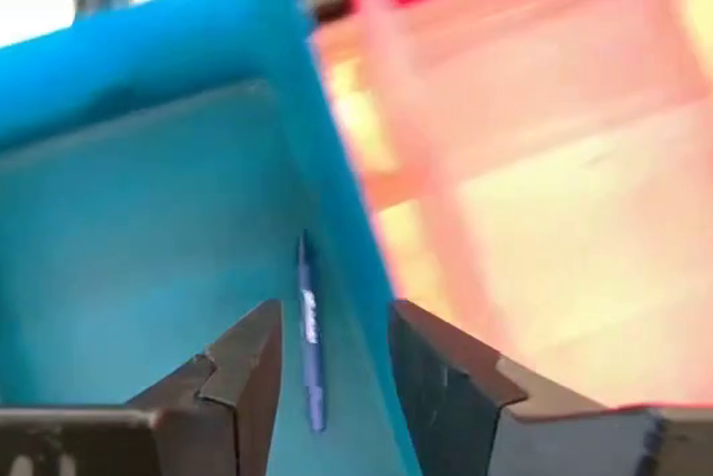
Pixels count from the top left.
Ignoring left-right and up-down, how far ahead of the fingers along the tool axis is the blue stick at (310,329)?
7.8 centimeters
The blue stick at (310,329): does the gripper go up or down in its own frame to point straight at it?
down
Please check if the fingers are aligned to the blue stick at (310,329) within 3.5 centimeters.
nope
